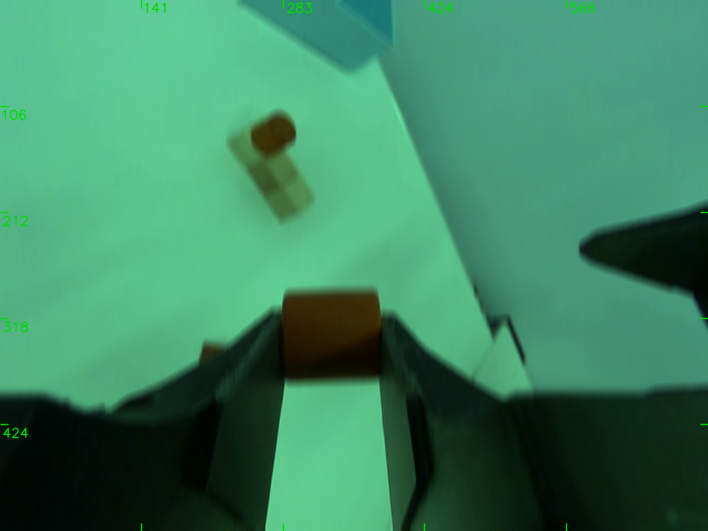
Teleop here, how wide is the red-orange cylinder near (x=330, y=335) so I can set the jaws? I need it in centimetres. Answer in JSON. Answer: {"answer_cm": 2.8}
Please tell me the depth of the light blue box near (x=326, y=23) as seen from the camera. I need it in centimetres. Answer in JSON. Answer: {"answer_cm": 46.2}
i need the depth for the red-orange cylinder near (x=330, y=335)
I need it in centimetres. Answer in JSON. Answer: {"answer_cm": 12.3}
